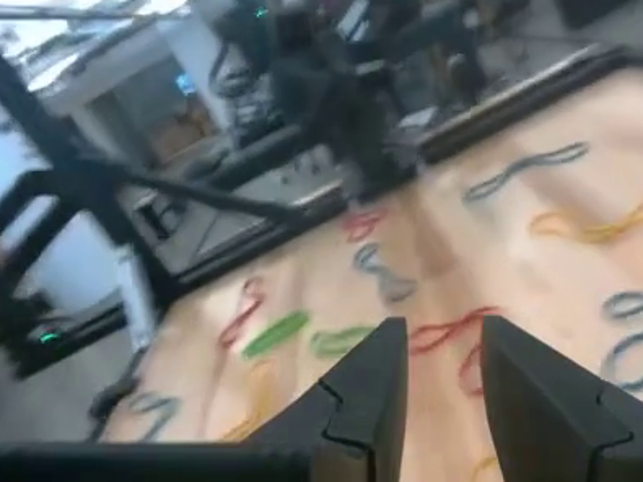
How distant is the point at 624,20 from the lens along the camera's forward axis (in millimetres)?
3729

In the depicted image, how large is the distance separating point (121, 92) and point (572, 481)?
5.177 metres

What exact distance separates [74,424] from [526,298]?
0.522 meters

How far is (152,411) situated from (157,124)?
4.647 meters

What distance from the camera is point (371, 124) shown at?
71.4 centimetres

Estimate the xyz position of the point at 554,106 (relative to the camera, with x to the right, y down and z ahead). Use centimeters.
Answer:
(31.4, -18.2, 67.8)

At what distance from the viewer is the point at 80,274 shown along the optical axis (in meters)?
4.354

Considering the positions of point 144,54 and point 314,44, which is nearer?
point 314,44

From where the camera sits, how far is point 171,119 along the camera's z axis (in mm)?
4861

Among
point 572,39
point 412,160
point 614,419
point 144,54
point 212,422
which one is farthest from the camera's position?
point 144,54

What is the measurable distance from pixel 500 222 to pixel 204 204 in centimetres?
43.5

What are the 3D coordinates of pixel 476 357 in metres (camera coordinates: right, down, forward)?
(0.107, 0.081, 0.354)

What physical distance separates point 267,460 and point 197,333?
652 millimetres

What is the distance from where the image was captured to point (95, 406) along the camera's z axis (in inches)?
24.87

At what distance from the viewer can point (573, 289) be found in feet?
1.167

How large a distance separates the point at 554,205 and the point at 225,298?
432mm

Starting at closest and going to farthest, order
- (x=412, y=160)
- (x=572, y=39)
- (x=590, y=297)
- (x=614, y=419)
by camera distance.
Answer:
(x=614, y=419) → (x=590, y=297) → (x=412, y=160) → (x=572, y=39)

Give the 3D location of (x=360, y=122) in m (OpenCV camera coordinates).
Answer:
(0.055, -0.159, 0.712)

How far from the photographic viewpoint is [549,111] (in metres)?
0.672

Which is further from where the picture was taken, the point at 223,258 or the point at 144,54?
the point at 144,54

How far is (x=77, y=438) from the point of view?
59.0 centimetres

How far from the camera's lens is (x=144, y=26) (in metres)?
4.639

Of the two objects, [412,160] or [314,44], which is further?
[412,160]
